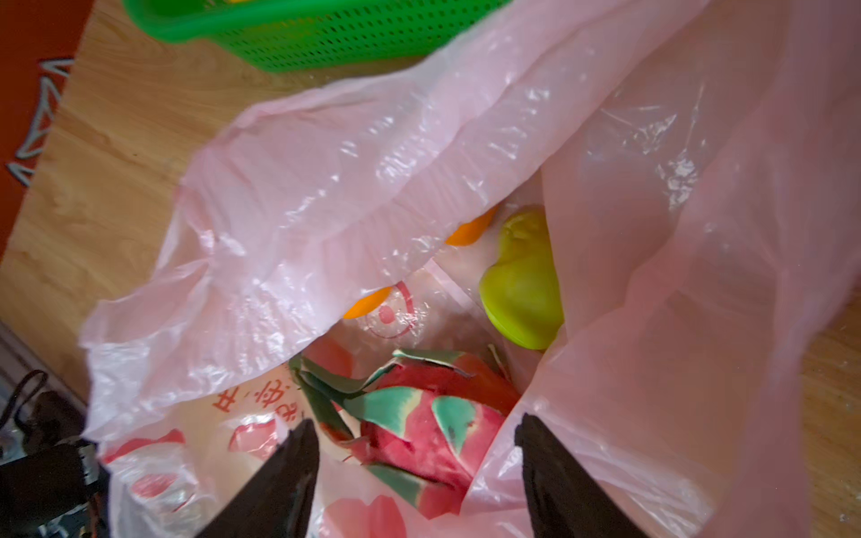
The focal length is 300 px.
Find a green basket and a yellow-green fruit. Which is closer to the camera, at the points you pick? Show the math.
Green basket: at (282, 34), depth ≈ 22.3 cm
Yellow-green fruit: at (518, 288), depth ≈ 17.3 cm
Depths: 17.3 < 22.3
Closer: yellow-green fruit
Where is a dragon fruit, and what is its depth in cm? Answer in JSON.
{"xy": [432, 406], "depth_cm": 15.5}
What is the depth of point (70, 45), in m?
0.41
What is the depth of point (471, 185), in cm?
9.9
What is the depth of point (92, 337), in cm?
12.5
